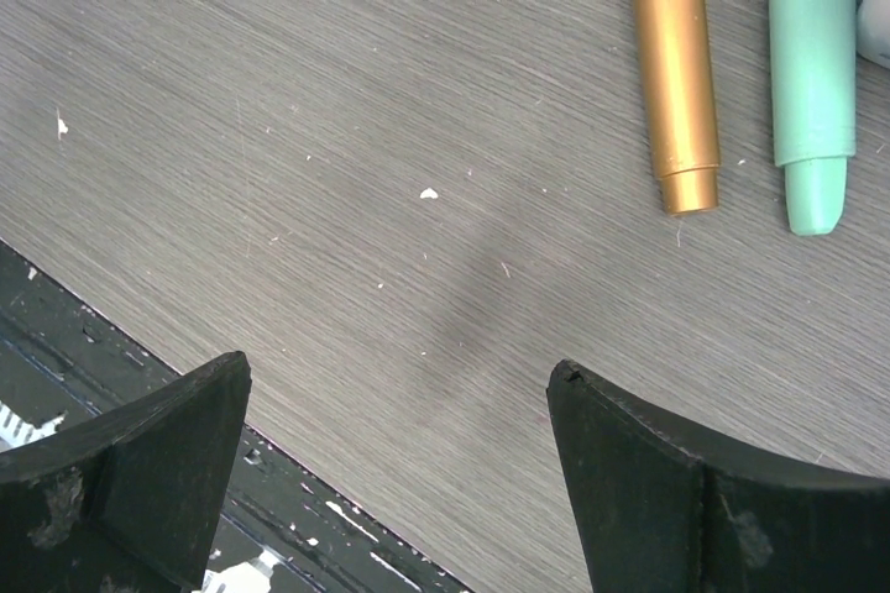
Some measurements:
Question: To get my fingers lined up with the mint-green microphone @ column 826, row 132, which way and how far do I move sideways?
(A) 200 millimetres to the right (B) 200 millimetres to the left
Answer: A

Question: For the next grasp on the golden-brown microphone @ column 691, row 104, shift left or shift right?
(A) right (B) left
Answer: A

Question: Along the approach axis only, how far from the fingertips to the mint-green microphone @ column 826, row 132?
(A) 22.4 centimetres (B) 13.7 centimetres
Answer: B

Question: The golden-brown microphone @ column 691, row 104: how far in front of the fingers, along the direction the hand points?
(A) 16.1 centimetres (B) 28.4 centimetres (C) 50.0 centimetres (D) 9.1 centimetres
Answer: A

